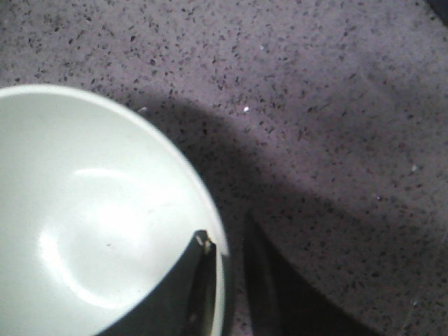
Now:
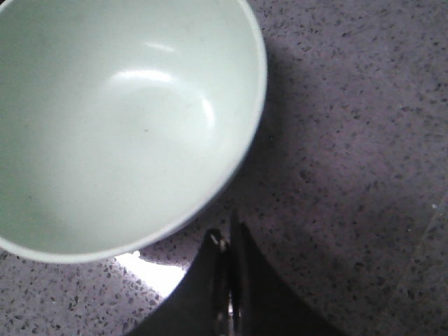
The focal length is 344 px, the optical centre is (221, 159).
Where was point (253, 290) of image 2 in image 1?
on the gripper
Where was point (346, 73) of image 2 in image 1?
[316, 156]
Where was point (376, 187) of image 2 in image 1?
[354, 285]
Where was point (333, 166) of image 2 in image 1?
[309, 266]
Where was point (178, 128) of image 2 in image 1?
[141, 238]
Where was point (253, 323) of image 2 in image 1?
on the gripper
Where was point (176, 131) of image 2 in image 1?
[140, 241]
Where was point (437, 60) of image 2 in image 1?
[412, 134]
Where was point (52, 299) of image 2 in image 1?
out of view
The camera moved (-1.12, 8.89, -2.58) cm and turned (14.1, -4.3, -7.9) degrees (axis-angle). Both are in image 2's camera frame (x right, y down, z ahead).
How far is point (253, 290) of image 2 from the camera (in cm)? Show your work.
In image 1: it moves with the camera, so can't triangulate
Depth ~ 7.6 cm
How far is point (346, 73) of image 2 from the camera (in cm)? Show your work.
In image 1: (316, 156)
Lens distortion: small
Corrected for the turn = (316, 156) rotated by (-14.1, 4.3, 7.9) degrees = (342, 259)
Shift in y = 259 - 73 = 186 px
Pixels from centre = 259 - 159 = 100 px
Depth = (focal length * move down - pixels from centre * move ahead) / shift = (344 * 8.89 - 100 * (-2.58)) / 186 = (3058.16 - (-258)) / 186 = 3316.16 / 186 = 17.8 cm
